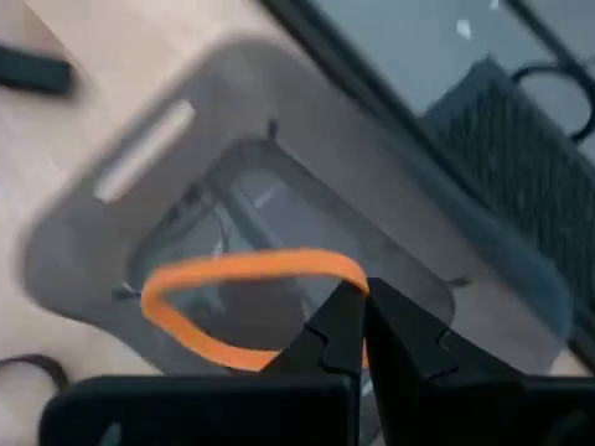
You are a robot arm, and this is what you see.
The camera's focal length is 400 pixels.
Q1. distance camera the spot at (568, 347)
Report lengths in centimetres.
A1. Close to 24.6 centimetres.

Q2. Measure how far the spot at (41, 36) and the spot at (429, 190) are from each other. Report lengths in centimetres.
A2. Approximately 25.0 centimetres.

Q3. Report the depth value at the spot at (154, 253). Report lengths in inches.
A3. Looks like 9.0 inches.

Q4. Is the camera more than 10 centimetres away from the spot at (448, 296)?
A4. yes

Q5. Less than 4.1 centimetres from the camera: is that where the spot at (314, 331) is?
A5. no

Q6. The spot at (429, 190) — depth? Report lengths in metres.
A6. Roughly 0.247 metres.

